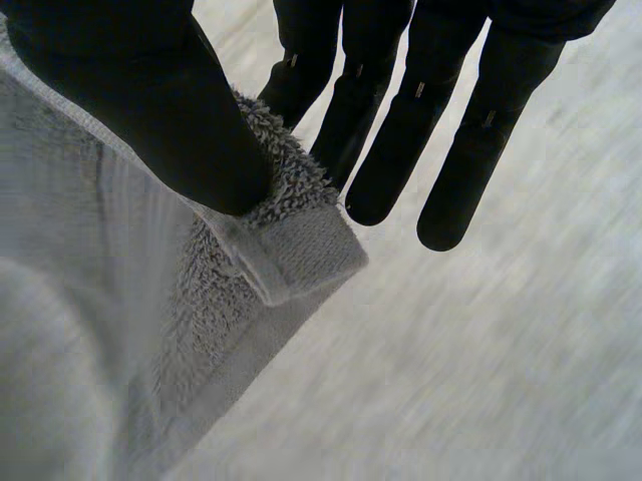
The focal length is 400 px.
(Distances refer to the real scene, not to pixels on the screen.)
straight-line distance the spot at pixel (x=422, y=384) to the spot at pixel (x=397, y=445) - 2.9 inches
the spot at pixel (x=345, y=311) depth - 18.9 inches
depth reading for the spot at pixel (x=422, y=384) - 18.0 inches
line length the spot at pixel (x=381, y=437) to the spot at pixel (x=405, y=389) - 2.4 inches
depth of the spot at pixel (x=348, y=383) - 18.1 inches
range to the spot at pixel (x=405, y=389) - 18.0 inches
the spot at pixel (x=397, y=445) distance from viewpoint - 17.5 inches
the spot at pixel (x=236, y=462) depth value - 17.6 inches
